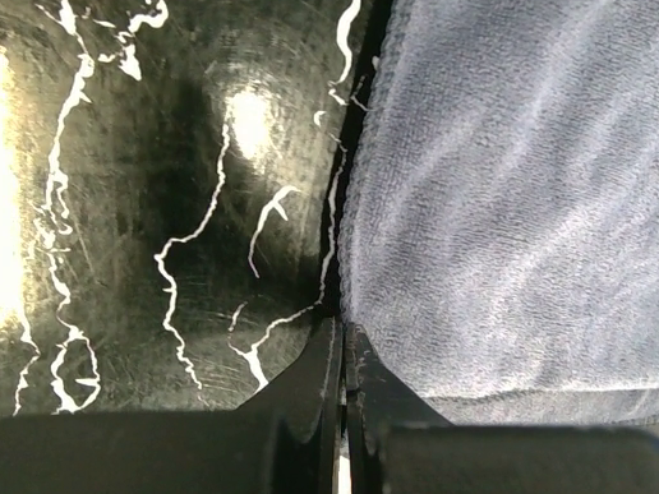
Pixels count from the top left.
How far away from the viewer does the point at (x=614, y=305) sit? -> roughly 19.6 cm
is the point at (x=189, y=38) nearer to camera compared to the point at (x=305, y=261)
Answer yes or no. -> yes
From where the camera is, is the point at (x=391, y=170) the more distant one compared to the point at (x=617, y=275)? Answer yes or no. -> no
What's the z-distance of the point at (x=459, y=181) from the camera? -> roughly 15.1 cm
what is distance of the point at (x=562, y=393) to the camera -> roughly 20.7 cm
how far is it the point at (x=305, y=261) to the point at (x=614, y=305) -> roughly 13.5 cm
Between the point at (x=459, y=181) and the point at (x=391, y=170), what's the distance? -> roughly 2.4 cm
